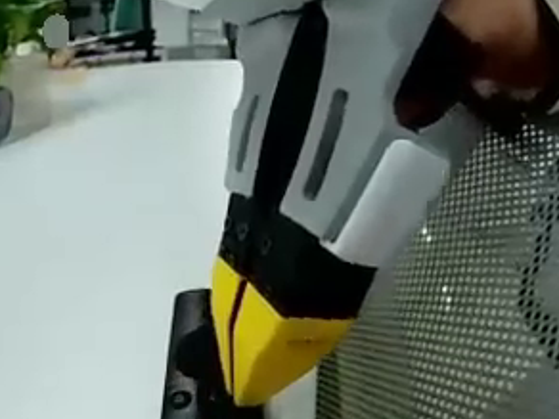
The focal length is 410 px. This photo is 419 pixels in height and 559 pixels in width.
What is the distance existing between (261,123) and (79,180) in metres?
0.29

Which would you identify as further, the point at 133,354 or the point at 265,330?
the point at 133,354

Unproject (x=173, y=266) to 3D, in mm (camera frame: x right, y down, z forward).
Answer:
(-62, 33, 229)

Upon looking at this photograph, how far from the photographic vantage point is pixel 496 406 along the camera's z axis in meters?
0.11

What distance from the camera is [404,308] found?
178 millimetres

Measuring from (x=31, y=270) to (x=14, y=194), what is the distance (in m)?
0.15

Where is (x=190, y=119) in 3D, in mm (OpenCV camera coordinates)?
(-121, -130, 556)

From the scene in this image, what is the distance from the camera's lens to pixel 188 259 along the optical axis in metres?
0.24

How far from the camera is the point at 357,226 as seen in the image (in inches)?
3.51

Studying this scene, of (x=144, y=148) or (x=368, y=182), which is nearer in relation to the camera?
(x=368, y=182)

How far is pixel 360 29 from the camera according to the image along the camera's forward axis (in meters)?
0.09

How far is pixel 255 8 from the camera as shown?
0.11 metres

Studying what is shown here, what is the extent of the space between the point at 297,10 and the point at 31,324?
0.621 feet

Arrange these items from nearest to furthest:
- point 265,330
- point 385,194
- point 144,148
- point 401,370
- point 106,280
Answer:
point 385,194 < point 265,330 < point 401,370 < point 106,280 < point 144,148

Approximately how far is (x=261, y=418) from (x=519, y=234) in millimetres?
122

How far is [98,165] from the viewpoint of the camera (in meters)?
0.39

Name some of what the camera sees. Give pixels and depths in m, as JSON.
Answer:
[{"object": "long black remote control", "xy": [194, 377], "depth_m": 0.127}]

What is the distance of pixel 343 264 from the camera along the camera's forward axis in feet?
0.33
